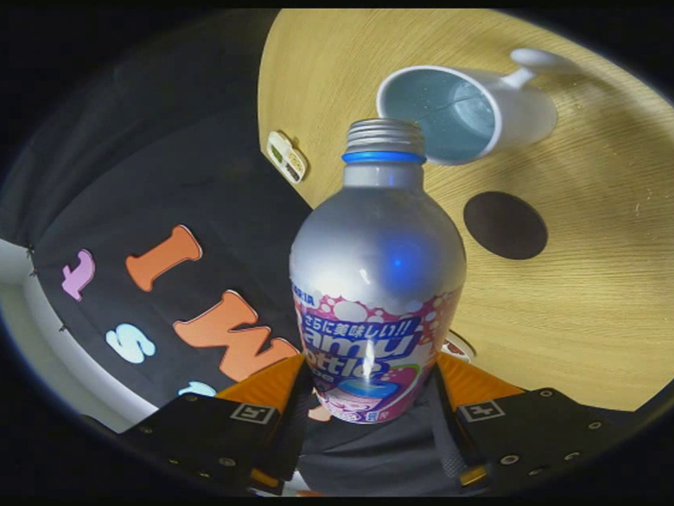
Seen from the camera, the round dark coaster at pixel x=505, y=225 lies at a depth of 9 in.
Of the silver aluminium bottle at pixel x=376, y=277 and the white mug at pixel x=473, y=113, the more distant from the viewpoint is the white mug.
Looking at point x=224, y=250 and point x=465, y=385, what sits nearer the lens is point x=465, y=385.
